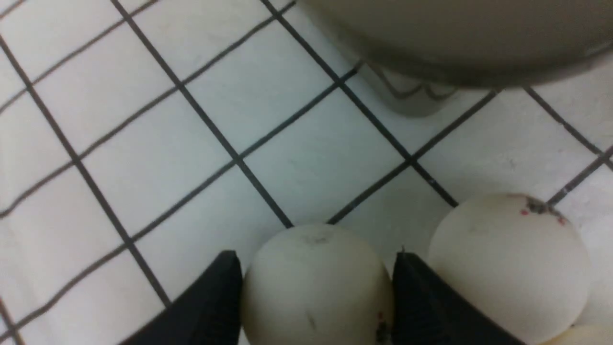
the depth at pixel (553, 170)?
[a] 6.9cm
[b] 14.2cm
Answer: [b] 14.2cm
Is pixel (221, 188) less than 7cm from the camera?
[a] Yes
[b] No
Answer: [b] No
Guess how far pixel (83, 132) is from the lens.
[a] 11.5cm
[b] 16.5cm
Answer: [b] 16.5cm
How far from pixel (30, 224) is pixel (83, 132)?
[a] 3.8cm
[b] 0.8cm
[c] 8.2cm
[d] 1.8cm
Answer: [a] 3.8cm
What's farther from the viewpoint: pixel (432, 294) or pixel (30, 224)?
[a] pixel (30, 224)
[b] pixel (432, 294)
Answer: [a] pixel (30, 224)
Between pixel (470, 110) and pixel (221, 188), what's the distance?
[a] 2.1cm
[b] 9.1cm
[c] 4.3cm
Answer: [b] 9.1cm
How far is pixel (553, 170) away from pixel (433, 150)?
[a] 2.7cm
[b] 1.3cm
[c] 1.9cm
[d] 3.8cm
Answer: [d] 3.8cm
